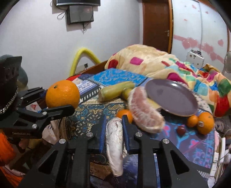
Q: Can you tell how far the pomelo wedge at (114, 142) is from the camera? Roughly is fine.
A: The depth is 0.08 meters.
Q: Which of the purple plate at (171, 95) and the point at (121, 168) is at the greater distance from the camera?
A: The purple plate at (171, 95) lies farther out.
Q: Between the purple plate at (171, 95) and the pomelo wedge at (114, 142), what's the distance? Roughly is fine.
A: Approximately 0.26 meters.
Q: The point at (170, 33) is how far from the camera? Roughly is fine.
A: The point at (170, 33) sits about 1.22 meters away.
